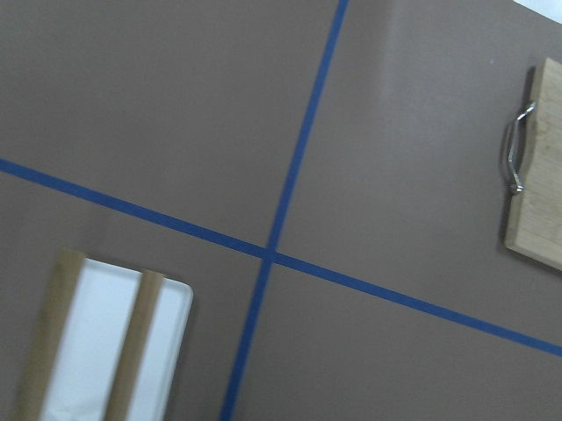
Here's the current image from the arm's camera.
Operator: Work out how far the spot at pixel column 456, row 86 is from the camera's viewpoint. In centimetres, please. Tell me briefly.
Robot: It's about 45.6 centimetres away.
Operator: Distance of the spot at pixel column 118, row 147 from the lens in centimetres? Tell me briefly.
Robot: Estimated at 37.6 centimetres.
Operator: What's the distance between the spot at pixel column 514, row 137 and the spot at pixel column 456, row 86 in centimetres? Tell me briefly.
Robot: My estimate is 8.6 centimetres.
Operator: Give an estimate of the distance between the spot at pixel column 199, row 288 and the spot at pixel column 266, row 185. In centimetres, please. Tell me briefly.
Robot: ~11.5 centimetres
Operator: Please compute the straight-line distance between the spot at pixel column 72, row 275 and the spot at pixel column 72, row 331. In centimetres, please. Tell me briefly.
Robot: 4.6 centimetres
